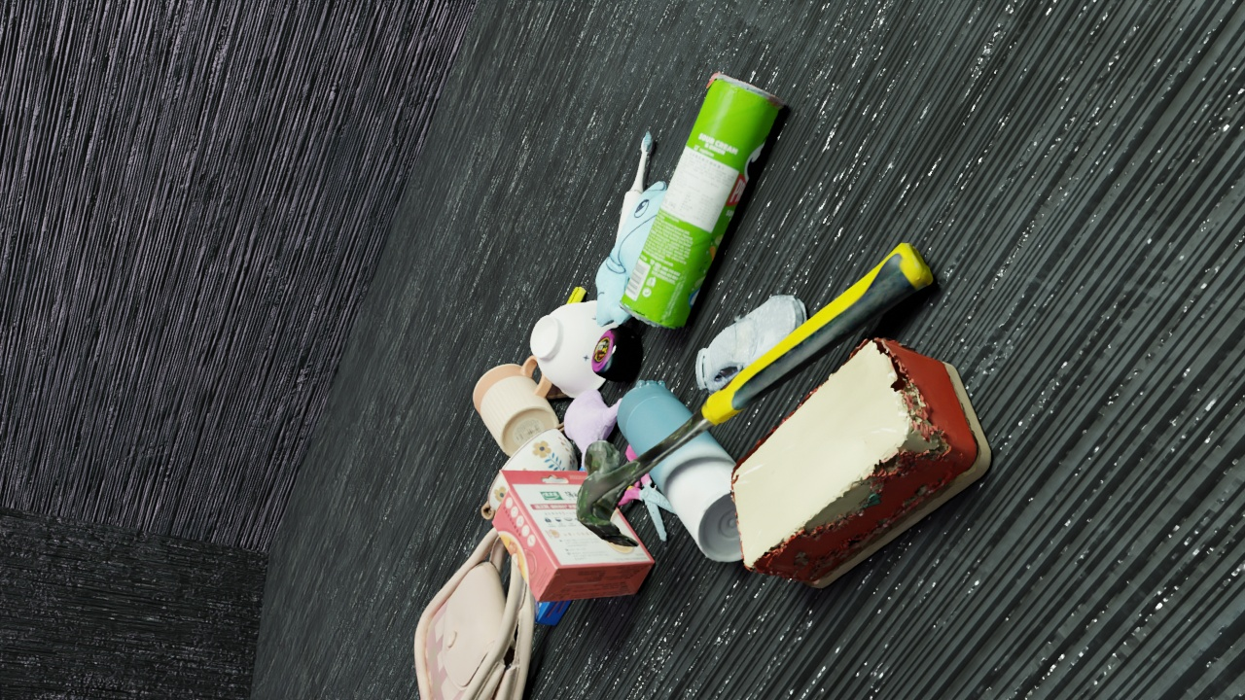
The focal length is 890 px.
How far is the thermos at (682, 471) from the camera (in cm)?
75.2
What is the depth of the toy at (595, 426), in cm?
97.9
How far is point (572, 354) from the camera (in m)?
1.000
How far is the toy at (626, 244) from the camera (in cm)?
96.0
